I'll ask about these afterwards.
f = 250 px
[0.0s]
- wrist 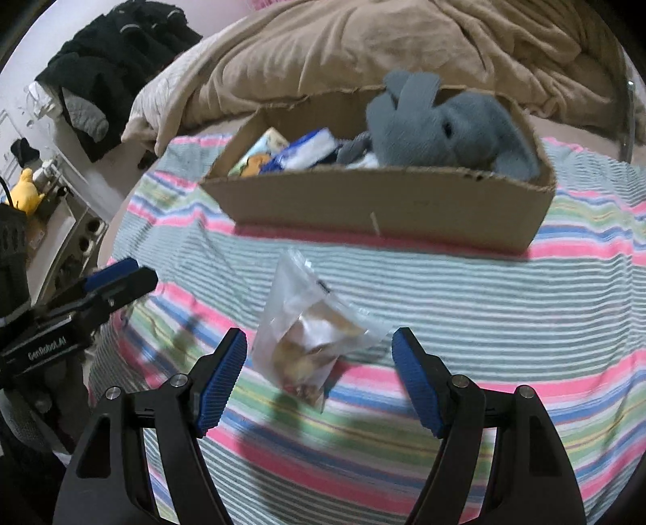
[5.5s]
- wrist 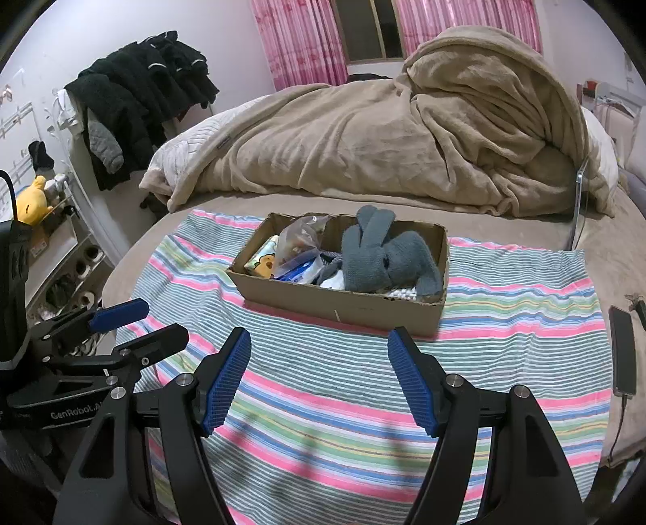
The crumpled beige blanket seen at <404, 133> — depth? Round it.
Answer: Roughly 43 cm.
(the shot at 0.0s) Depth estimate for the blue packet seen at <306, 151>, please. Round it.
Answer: Roughly 16 cm.
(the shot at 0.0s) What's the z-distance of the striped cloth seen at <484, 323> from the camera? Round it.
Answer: Roughly 12 cm.
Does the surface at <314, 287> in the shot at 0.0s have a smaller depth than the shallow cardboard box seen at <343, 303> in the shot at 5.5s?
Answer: Yes.
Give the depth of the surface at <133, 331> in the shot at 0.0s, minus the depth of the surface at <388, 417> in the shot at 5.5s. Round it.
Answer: -3 cm.
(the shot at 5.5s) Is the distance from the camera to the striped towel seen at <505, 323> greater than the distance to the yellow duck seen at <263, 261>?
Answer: No.
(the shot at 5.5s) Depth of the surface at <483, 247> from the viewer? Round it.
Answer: Roughly 32 cm.
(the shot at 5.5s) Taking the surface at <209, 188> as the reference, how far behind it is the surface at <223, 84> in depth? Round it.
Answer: Roughly 115 cm.
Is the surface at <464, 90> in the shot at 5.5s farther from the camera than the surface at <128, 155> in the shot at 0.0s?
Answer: No.
